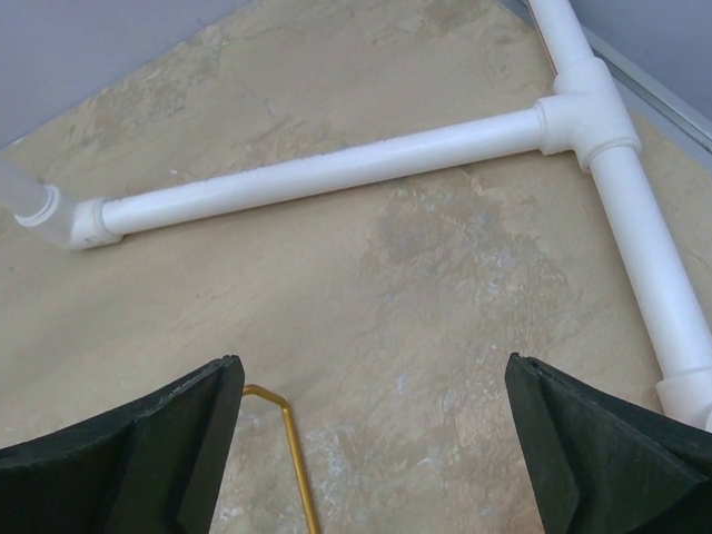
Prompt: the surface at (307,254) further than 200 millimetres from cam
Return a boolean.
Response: true

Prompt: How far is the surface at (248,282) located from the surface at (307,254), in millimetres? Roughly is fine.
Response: The distance is about 43 millimetres.

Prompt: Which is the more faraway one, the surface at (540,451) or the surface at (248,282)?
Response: The surface at (248,282) is farther.

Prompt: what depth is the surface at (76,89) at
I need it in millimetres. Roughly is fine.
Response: That's 447 millimetres.

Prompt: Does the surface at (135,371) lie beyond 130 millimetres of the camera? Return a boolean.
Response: true

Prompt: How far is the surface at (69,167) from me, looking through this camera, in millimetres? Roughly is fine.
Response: Maybe 419 millimetres.

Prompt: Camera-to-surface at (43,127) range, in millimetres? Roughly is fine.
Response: That's 454 millimetres.

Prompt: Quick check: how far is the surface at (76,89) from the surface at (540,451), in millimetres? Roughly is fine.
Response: ~490 millimetres

